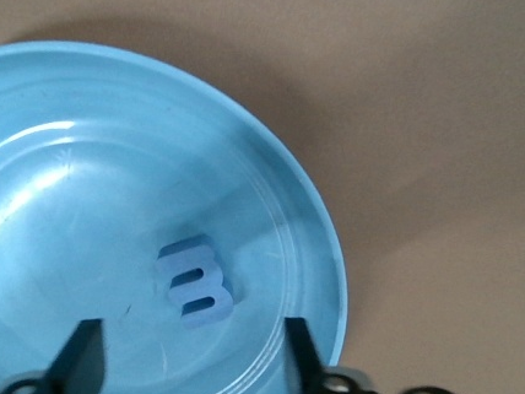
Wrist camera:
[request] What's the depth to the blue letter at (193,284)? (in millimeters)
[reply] 192 millimetres
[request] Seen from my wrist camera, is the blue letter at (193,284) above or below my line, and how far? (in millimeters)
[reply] up 9 millimetres
